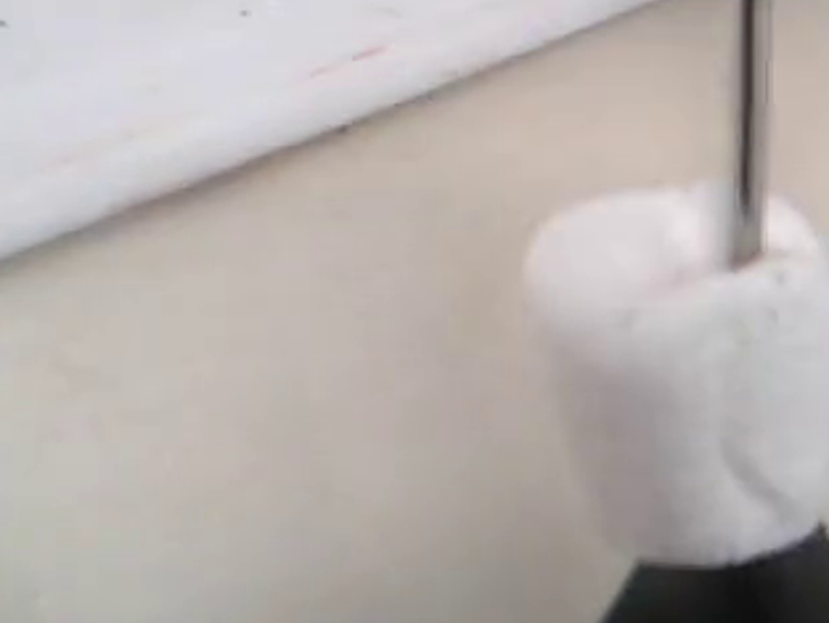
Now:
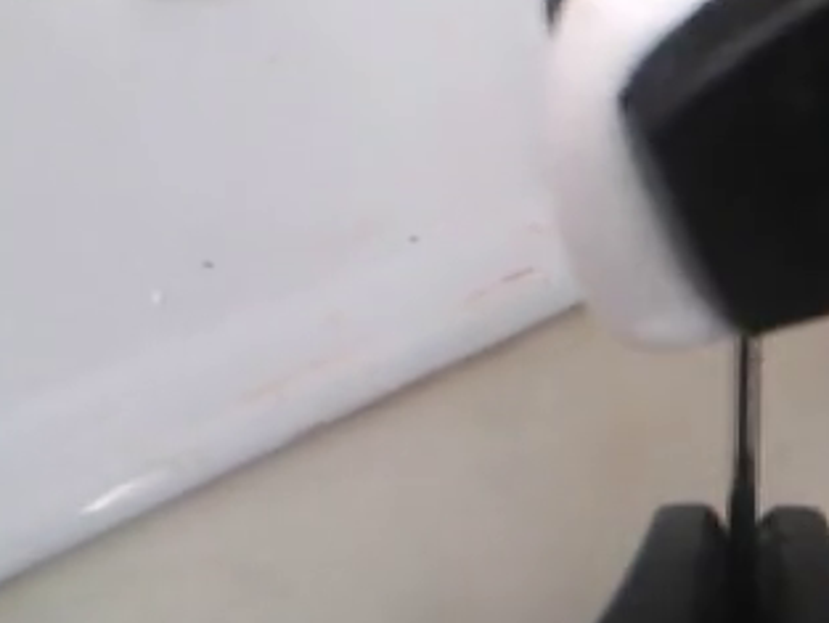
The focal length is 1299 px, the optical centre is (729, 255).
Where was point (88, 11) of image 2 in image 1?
out of view
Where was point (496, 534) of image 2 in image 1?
[352, 332]
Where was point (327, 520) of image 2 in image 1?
[155, 308]
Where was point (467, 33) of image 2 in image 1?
out of view
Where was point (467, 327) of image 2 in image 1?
[310, 107]
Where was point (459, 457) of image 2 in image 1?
[307, 248]
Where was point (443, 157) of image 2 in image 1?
out of view
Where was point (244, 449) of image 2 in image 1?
[52, 223]
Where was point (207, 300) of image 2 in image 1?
[0, 57]
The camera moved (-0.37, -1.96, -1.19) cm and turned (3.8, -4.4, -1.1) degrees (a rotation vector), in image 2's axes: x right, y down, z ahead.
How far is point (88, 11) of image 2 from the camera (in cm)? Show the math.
Match in image 1: out of view, so can't triangulate
Depth by eye ≈ 16.4 cm
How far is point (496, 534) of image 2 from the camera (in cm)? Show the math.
Match in image 1: (352, 332)
Lens distortion: small
Without the rotation = (352, 332) rotated by (-3.8, 4.4, 1.1) degrees = (454, 410)
Disparity in y = 410 − 534 = -124 px
Pixels from centre = 410 − 255 = 155 px
Depth = (focal length × move down − pixels from centre × move ahead) / disparity = (1299 × (-1.96) − 155 × (-1.19)) / (-124) = (-2546.04 − (-184.45)) / (-124) = -2361.59 / (-124) = 19.0 cm
